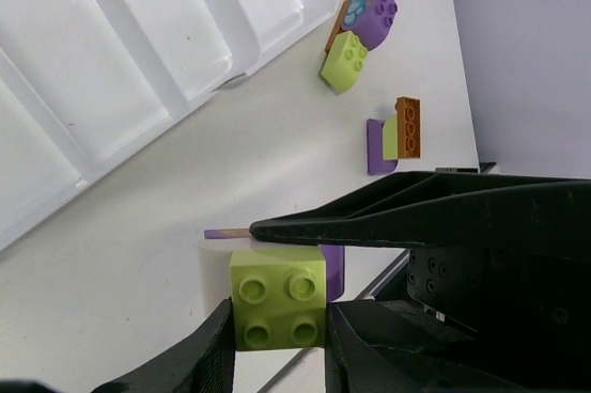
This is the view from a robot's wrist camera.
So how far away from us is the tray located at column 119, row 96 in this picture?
284mm
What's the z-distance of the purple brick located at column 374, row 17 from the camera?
397mm
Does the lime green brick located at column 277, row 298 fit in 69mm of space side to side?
yes
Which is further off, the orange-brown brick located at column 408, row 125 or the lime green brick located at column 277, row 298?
the orange-brown brick
